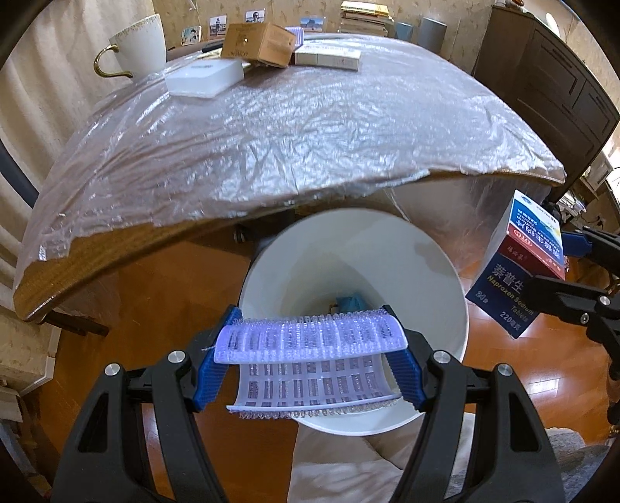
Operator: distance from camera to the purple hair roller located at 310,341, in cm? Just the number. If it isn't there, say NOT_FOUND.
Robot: 8.2
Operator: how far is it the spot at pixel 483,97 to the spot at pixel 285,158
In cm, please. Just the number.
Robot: 32.8
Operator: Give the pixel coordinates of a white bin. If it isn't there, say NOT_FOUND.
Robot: 445,279
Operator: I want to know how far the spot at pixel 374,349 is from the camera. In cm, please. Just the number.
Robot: 7.8
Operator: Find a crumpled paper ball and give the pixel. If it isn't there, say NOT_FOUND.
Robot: NOT_FOUND
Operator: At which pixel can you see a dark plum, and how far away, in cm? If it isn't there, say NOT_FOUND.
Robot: NOT_FOUND
